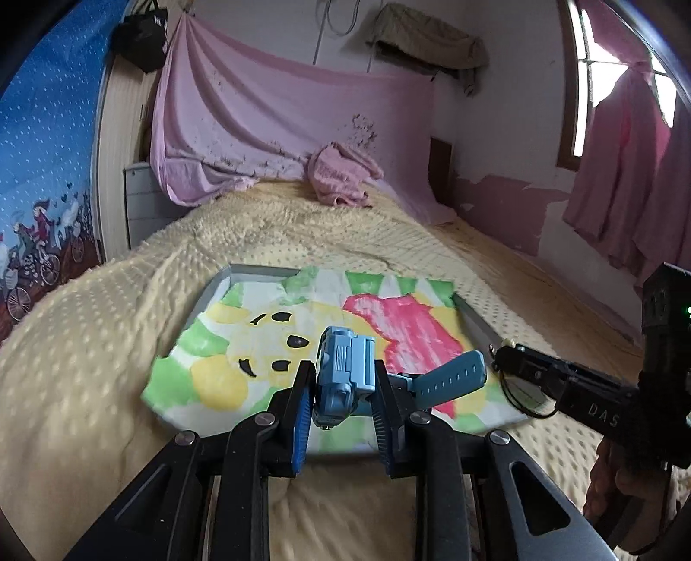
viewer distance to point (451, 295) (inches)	16
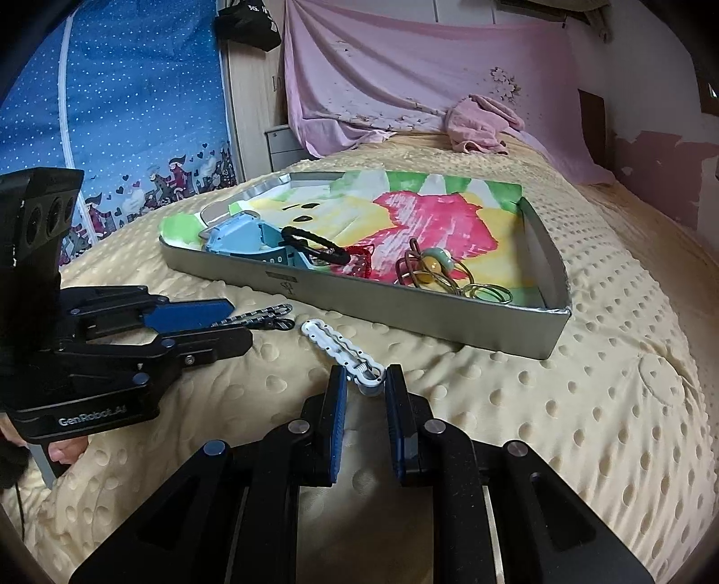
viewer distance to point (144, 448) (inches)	4
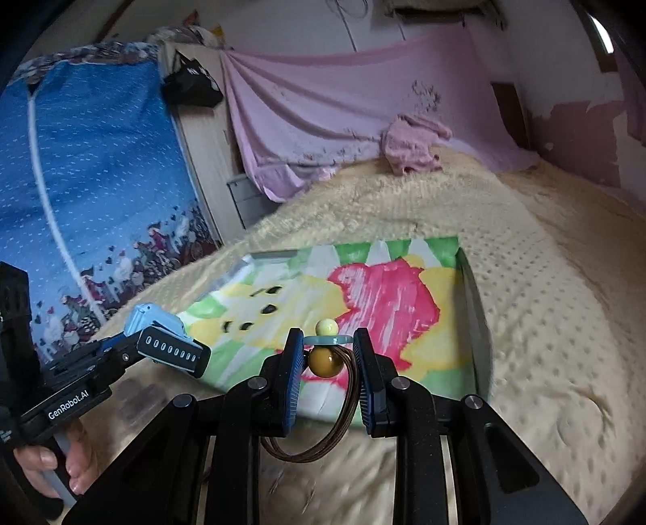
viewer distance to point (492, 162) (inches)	37
